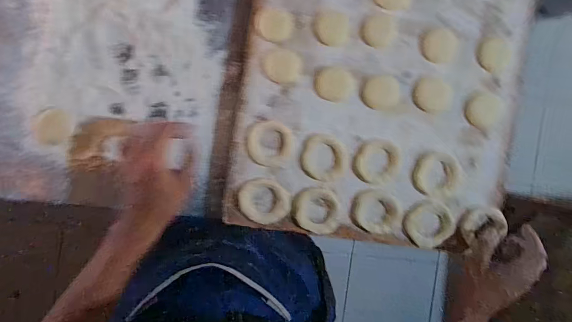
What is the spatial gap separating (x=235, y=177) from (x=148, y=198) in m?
0.126

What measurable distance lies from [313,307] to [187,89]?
15.37 inches

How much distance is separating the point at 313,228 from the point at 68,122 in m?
0.390

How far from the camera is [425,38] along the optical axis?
49.9 cm

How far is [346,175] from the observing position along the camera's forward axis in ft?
1.654

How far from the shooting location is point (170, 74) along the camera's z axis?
1.693ft

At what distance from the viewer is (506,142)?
0.516 m

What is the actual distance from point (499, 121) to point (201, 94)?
0.454m

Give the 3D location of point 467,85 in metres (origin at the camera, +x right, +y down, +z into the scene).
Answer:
(0.272, -0.114, 0.510)

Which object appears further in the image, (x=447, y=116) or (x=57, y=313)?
(x=447, y=116)

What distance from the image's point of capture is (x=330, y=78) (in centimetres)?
49.2

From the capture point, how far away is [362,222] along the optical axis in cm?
50.9

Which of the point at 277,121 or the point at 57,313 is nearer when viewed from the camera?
the point at 57,313

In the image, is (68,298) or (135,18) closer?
(68,298)

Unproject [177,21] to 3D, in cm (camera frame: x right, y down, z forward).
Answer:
(-16.2, -20.8, 50.8)

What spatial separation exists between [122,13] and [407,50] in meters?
0.418

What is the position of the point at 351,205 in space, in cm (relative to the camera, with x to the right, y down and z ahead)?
(9.8, 6.7, 50.8)

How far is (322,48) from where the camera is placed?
1.594 ft

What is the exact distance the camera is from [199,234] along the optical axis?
513mm

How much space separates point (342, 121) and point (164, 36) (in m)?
0.294

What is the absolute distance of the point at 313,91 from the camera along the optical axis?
49.2 centimetres
